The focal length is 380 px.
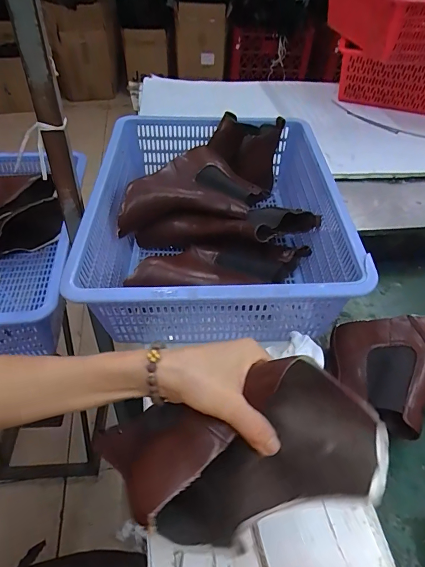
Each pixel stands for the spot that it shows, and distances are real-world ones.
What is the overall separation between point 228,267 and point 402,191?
1.726ft

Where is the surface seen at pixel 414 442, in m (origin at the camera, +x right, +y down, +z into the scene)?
(0.264, 0.208, 0.497)

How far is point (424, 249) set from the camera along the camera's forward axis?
4.062 ft

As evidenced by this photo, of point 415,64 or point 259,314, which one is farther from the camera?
point 415,64

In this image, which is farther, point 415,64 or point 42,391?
point 415,64

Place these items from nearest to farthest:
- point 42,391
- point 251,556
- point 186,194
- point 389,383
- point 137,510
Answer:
point 137,510 < point 42,391 < point 251,556 < point 389,383 < point 186,194

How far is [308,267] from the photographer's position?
625mm

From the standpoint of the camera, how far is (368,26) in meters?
1.010

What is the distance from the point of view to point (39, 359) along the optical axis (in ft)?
1.139

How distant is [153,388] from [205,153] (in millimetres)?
507

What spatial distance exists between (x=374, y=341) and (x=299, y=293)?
0.610ft

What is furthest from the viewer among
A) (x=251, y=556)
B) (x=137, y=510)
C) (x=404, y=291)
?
(x=404, y=291)

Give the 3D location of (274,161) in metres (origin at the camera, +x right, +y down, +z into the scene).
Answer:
(0.129, -0.255, 0.790)

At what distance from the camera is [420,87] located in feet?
3.612

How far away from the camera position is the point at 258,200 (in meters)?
0.784

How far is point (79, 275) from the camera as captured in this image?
463 mm

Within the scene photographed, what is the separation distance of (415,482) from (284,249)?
1.183ft

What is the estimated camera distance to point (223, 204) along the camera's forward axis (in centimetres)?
64.5

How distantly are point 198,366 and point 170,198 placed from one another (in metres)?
0.374

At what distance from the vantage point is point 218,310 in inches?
19.05

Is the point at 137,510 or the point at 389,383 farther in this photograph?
the point at 389,383

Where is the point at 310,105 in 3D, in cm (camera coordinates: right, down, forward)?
(30.2, -54.6, 116.4)

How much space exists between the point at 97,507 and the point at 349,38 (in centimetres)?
152.5
